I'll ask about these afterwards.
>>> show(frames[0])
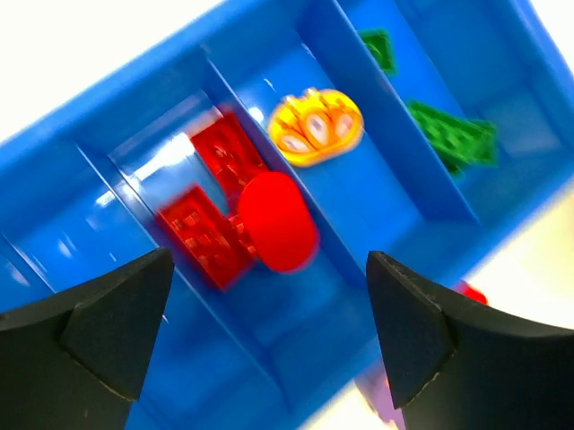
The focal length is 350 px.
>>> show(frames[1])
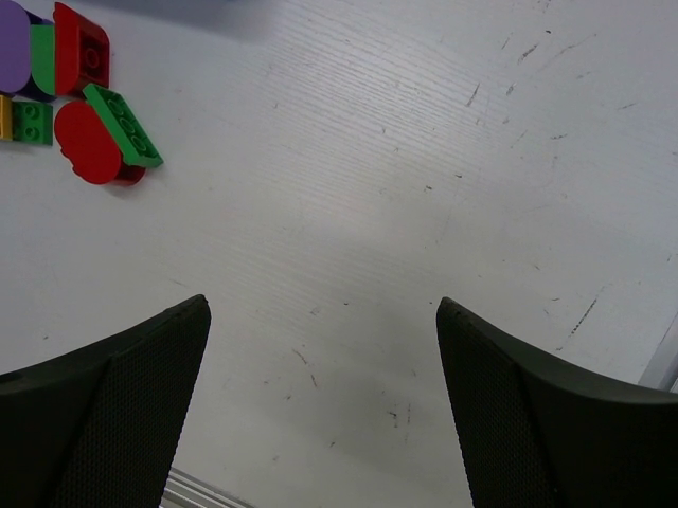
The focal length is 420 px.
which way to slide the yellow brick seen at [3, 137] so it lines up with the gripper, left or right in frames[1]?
right

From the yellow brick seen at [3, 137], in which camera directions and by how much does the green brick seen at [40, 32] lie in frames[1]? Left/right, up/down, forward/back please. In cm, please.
4.3 cm to the right; 6.8 cm up; 2.0 cm back

